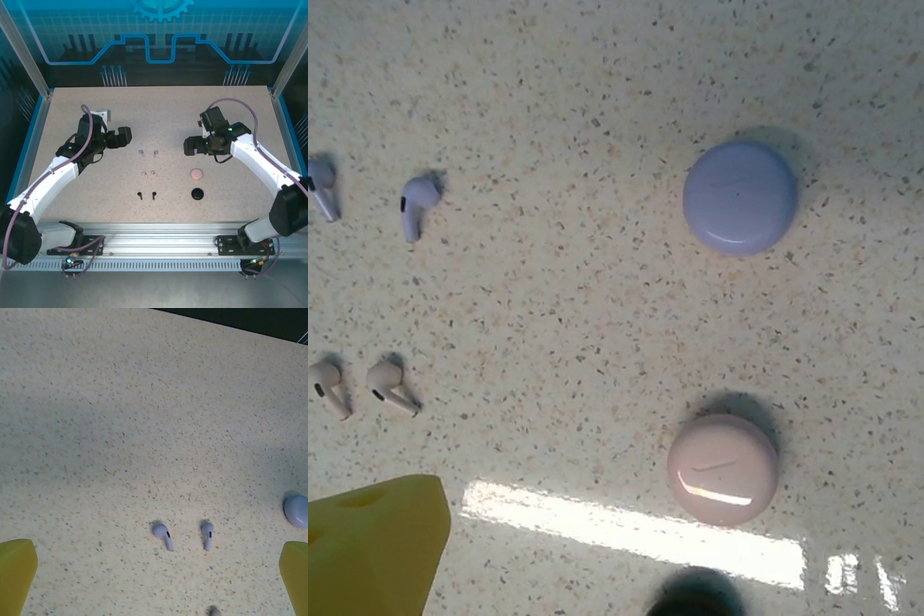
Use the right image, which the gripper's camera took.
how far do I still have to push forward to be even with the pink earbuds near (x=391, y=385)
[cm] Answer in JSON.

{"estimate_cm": 14.6}

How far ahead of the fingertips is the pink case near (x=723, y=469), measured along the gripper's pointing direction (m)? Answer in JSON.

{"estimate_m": 0.094}

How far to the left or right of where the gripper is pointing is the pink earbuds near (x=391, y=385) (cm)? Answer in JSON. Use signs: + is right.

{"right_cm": -15.1}

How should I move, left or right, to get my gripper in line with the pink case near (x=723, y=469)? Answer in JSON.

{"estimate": "right"}

